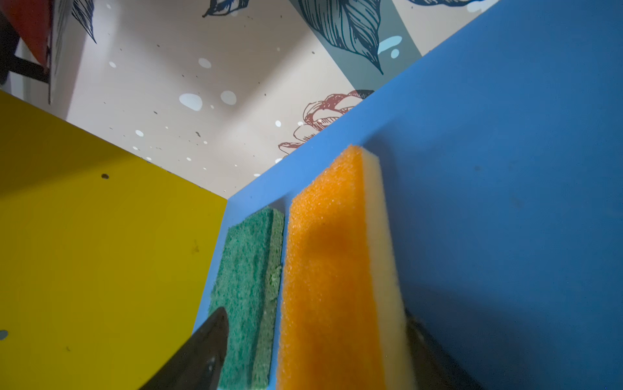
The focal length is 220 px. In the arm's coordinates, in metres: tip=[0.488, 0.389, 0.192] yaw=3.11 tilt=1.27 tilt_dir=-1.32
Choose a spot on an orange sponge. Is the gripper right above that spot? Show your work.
Orange sponge: pixel (330, 270)
Spot straight below the gripper: (322, 320)
Error right in the picture: about 0.007 m
Error up in the picture: about 0.019 m
Picture right, in the arm's axes = (cos(yaw), sin(yaw)) = (cos(3.11), sin(3.11)) = (-1.000, 0.032)
Picture up, in the arm's axes = (-sin(yaw), cos(yaw)) = (-0.032, -1.000)
Move = error right * picture right + error up * picture up = 0.007 * (-1.000, 0.032) + 0.019 * (-0.032, -1.000) = (-0.008, -0.019) m
New position = tip + move = (0.488, 0.389) + (-0.008, -0.019) = (0.480, 0.370) m
Distance to move = sqrt((-0.008)^2 + (-0.019)^2) = 0.021 m
Lined up (within 0.02 m)? 0.021 >= 0.02, so no
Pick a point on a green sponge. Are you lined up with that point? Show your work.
Green sponge: pixel (246, 287)
Spot straight below the gripper: (322, 320)
Error right in the picture: about -0.076 m
Error up in the picture: about 0.033 m
Picture right, in the arm's axes = (cos(yaw), sin(yaw)) = (cos(3.11), sin(3.11)) = (-1.000, 0.032)
Picture up, in the arm's axes = (-sin(yaw), cos(yaw)) = (-0.032, -1.000)
Move = error right * picture right + error up * picture up = -0.076 * (-1.000, 0.032) + 0.033 * (-0.032, -1.000) = (0.075, -0.035) m
New position = tip + move = (0.488, 0.389) + (0.075, -0.035) = (0.563, 0.354) m
Distance to move = sqrt(0.075^2 + (-0.035)^2) = 0.083 m
Lined up (within 0.02 m)? 0.083 >= 0.02, so no
